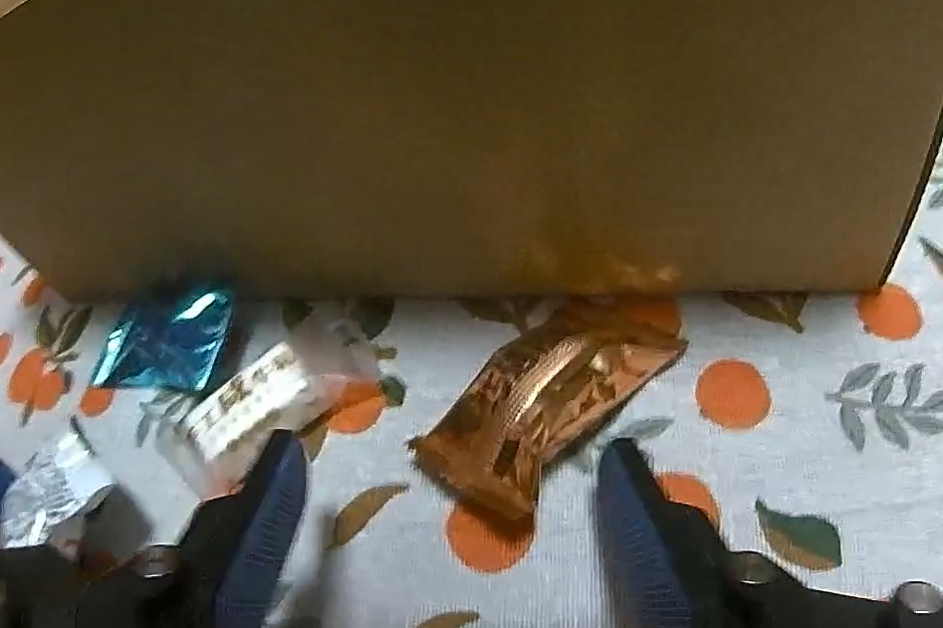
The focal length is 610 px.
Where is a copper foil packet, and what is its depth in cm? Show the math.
Pixel: (554, 383)
Endpoints: (496, 351), (584, 433)
Span in pixels = √((584 - 496)² + (433 - 351)²) = 120 px
True span ≈ 2.8 cm
Depth = focal length × true span / span in pixels = 610 × 2.8 / 120 = 14.2 cm
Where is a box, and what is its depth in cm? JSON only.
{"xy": [619, 15], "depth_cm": 9.5}
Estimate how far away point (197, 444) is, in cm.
15.4
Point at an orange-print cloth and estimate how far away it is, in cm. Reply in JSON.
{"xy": [885, 437], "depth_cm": 11.8}
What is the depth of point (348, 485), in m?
0.151
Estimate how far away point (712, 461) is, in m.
0.130
